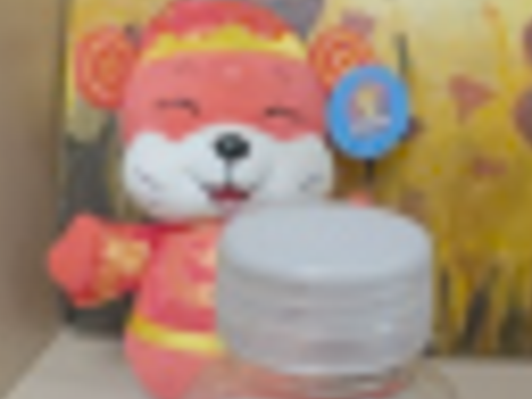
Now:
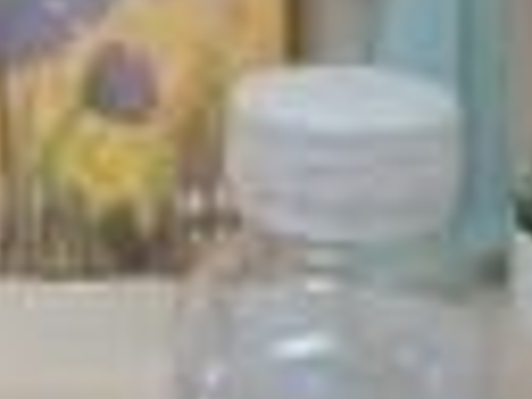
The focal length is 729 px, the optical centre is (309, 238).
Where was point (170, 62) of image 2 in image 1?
out of view
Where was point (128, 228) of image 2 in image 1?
out of view
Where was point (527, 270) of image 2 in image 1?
out of view
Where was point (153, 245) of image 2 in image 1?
out of view
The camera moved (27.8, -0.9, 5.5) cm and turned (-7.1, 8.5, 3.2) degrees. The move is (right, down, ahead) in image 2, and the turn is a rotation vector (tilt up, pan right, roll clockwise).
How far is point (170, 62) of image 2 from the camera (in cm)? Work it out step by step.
Same point in image 1: out of view, so can't triangulate
Depth by eye ≈ 40.0 cm
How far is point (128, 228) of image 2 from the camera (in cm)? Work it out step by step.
Same point in image 1: out of view, so can't triangulate
Depth by eye ≈ 42.0 cm
